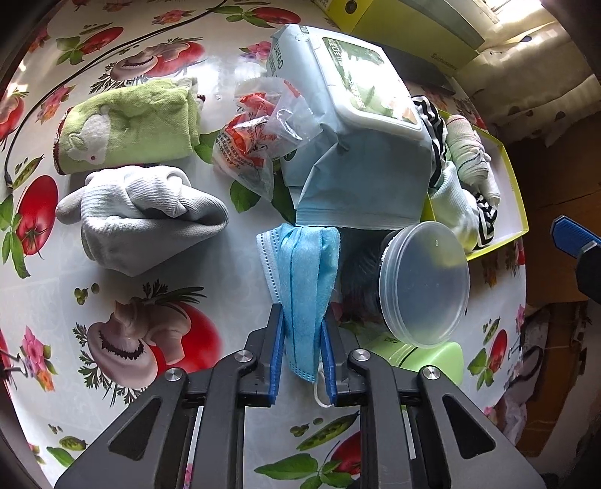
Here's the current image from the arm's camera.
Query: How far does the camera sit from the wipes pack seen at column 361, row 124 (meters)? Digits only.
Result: 0.100
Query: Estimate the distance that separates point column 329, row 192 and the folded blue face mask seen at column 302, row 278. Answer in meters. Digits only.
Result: 0.050
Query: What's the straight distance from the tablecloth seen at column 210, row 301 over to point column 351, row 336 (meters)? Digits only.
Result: 0.085
